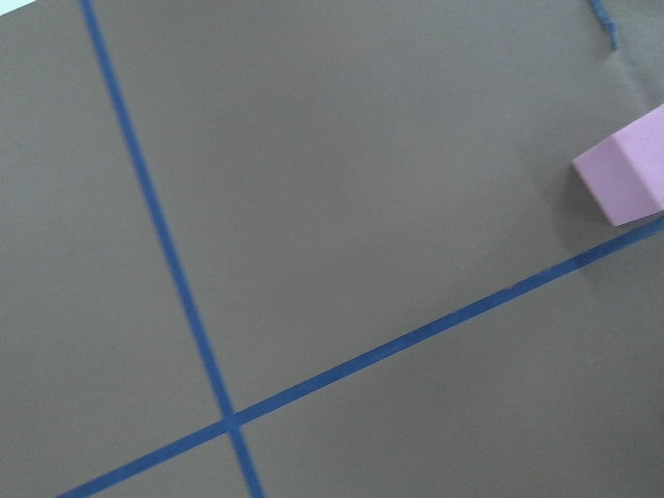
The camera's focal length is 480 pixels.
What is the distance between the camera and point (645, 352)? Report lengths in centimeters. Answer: around 36 cm
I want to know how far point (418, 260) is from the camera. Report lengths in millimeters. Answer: around 401 mm
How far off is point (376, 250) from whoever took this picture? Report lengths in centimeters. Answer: around 41 cm
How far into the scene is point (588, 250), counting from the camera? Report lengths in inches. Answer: around 15 in
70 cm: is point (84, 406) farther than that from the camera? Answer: no
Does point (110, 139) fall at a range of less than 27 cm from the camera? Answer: no
